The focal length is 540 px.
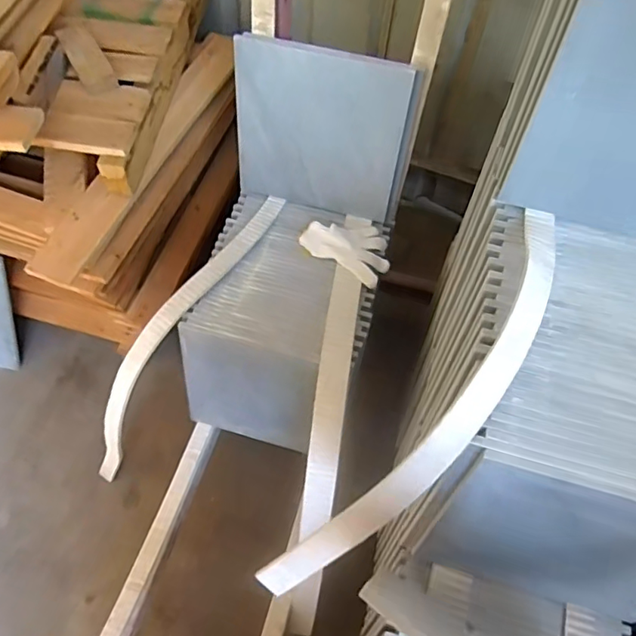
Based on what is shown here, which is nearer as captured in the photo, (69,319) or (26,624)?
(26,624)

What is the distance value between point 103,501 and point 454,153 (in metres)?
1.23

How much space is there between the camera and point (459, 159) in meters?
1.47

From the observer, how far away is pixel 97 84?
1001mm

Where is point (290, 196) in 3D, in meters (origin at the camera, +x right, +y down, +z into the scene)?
(-0.055, -0.242, 1.080)

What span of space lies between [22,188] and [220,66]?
20.27 inches

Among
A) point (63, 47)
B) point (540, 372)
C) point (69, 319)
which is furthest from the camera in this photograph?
point (69, 319)

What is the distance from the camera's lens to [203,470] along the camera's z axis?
115.3 cm

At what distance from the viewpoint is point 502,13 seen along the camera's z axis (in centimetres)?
118.0

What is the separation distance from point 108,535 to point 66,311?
54.9 cm

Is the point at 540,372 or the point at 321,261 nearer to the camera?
the point at 540,372

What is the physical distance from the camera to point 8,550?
1.15 meters

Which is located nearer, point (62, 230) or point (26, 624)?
point (62, 230)

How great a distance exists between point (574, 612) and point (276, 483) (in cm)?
65.4

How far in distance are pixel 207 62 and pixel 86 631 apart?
4.101ft

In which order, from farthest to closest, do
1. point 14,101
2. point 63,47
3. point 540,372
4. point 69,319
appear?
1. point 69,319
2. point 63,47
3. point 14,101
4. point 540,372

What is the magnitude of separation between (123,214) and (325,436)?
0.56 meters

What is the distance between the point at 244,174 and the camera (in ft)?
3.52

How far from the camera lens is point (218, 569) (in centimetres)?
114.9

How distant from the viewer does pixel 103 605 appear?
1140 mm

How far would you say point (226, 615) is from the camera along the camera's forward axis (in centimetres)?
112.5

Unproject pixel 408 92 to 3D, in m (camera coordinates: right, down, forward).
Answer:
(0.146, -0.365, 0.874)

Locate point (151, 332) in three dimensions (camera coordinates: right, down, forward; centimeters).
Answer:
(-28.9, 2.6, 93.9)
